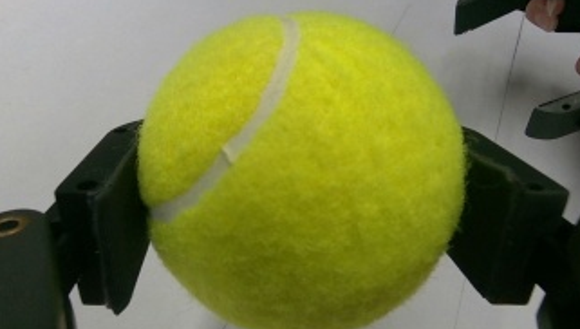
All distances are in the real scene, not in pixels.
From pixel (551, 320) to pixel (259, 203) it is 5.9 centimeters.
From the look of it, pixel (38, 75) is 22.0 centimeters from the camera.
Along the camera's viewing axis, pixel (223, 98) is 6.7 centimeters out.
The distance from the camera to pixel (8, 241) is 6.2 centimeters.
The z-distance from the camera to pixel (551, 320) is 7.4 centimeters.
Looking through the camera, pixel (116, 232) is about 7.6 centimeters away.
